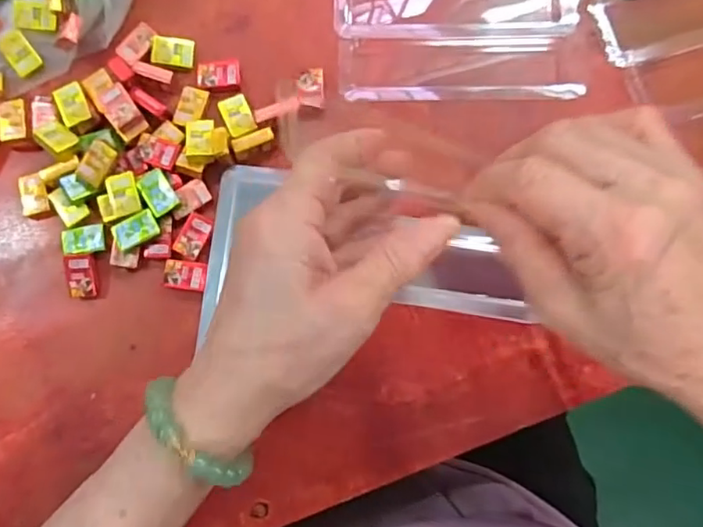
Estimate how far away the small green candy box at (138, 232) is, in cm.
34.5
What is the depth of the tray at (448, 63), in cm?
35.1
